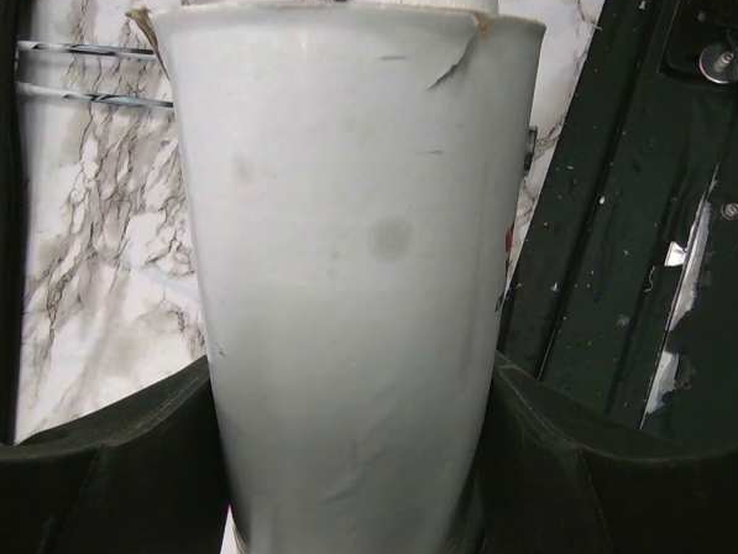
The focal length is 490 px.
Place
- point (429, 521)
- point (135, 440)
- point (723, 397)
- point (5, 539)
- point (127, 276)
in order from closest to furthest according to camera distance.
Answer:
point (5, 539) < point (135, 440) < point (429, 521) < point (723, 397) < point (127, 276)

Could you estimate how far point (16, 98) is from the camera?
0.400 m

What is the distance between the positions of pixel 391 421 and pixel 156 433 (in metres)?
0.040

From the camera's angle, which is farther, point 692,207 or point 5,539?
point 692,207

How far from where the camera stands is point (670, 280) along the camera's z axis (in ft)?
0.959

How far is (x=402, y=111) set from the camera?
2.42 inches

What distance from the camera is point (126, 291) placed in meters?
0.352

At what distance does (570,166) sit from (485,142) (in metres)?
0.285

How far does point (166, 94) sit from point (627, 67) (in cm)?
33.9

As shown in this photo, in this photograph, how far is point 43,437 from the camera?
74 millimetres

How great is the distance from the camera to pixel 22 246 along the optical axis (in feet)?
1.216

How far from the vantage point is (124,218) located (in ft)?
1.196

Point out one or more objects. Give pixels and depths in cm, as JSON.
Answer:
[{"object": "white cardboard tube", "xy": [352, 294], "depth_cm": 7.1}]

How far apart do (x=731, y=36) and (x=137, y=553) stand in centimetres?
41.0

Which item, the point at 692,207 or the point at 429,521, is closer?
the point at 429,521

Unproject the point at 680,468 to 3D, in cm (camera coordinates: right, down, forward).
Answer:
(2.7, 1.7, 4.1)

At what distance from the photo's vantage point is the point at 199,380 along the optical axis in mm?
106

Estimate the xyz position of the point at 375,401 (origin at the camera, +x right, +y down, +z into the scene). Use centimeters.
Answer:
(0.1, 2.0, 7.8)
